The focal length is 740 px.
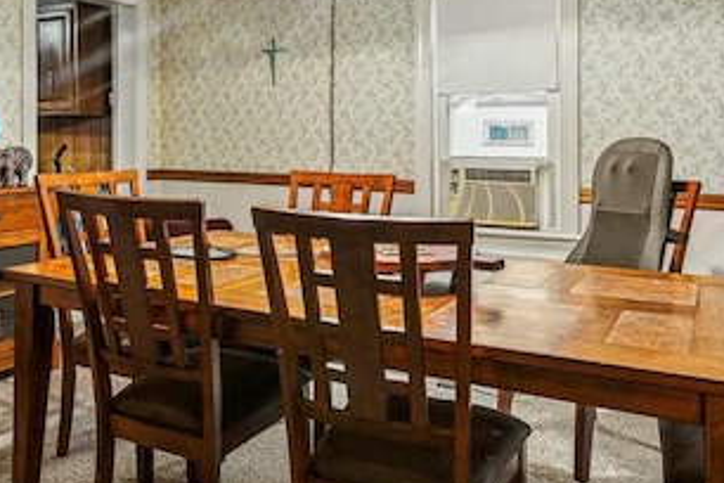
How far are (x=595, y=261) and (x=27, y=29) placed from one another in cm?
315

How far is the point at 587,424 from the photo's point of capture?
2671mm

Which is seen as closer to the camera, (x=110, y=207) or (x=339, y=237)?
(x=339, y=237)

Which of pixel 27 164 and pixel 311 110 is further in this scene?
pixel 311 110

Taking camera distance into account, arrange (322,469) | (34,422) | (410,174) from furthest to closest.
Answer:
1. (410,174)
2. (34,422)
3. (322,469)

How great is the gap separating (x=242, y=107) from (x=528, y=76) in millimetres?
1828

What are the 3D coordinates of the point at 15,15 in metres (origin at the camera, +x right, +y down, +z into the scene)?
(-1.89, -1.23, 3.82)

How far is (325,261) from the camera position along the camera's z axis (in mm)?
2459

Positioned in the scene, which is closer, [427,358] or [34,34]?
[427,358]

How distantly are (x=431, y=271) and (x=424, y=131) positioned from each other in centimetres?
225

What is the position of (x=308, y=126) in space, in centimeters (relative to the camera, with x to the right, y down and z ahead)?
(-34, -72, 454)

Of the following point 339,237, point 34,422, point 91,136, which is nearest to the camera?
point 339,237

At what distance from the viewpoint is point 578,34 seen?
12.6 feet

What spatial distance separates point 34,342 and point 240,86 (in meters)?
2.84

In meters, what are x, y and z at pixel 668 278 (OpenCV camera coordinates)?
(0.94, 0.10, 2.38)

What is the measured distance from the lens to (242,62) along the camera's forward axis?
15.3 ft

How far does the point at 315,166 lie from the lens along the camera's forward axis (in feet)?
15.0

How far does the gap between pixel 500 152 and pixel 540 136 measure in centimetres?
24

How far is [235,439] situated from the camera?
1.97m

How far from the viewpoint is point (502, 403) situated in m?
2.89

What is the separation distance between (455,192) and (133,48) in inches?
92.1

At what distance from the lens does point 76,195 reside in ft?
6.07

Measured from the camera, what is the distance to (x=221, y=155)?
15.9 ft
